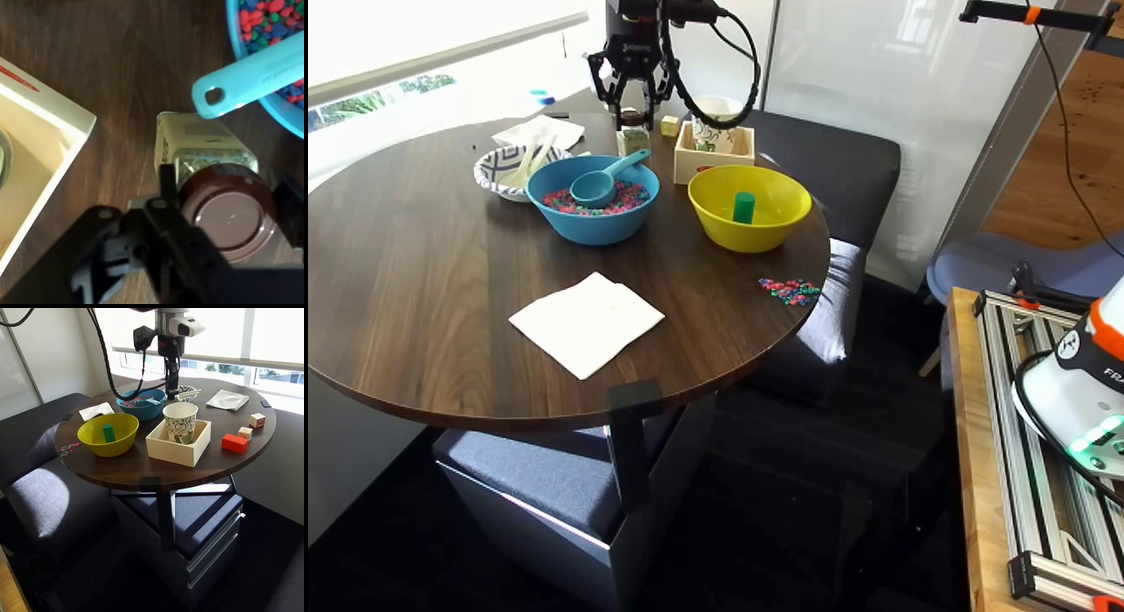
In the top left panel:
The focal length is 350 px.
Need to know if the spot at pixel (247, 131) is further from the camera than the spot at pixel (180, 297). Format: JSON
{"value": true}
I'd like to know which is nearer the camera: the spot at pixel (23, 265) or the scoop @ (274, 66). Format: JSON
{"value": "scoop @ (274, 66)"}
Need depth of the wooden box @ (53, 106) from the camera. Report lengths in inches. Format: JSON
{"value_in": 8.3}
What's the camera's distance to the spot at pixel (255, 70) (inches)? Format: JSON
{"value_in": 7.0}
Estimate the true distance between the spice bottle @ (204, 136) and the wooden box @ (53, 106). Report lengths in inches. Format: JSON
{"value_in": 3.6}
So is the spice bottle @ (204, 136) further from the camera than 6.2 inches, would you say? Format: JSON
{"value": true}
